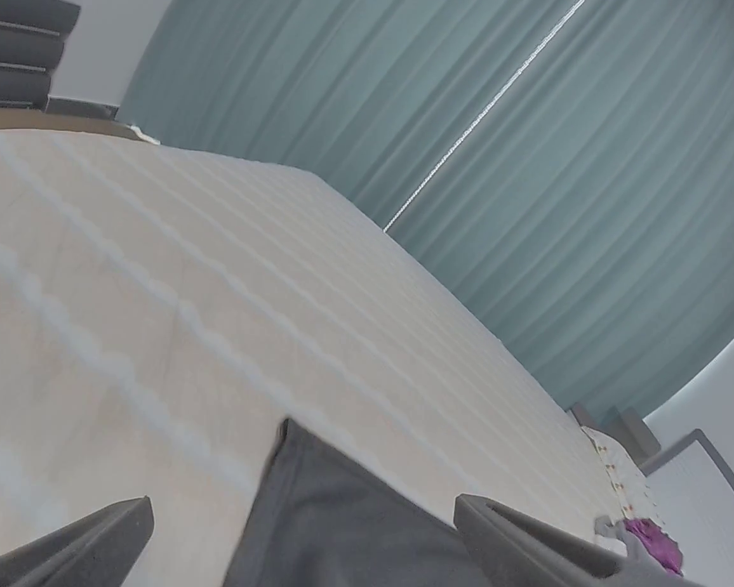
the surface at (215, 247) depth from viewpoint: 0.317 m.
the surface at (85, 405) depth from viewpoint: 0.116 m.
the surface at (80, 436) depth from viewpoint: 0.104 m.
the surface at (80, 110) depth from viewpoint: 1.273 m.
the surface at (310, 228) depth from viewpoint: 0.589 m.
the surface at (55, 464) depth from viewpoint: 0.087 m.
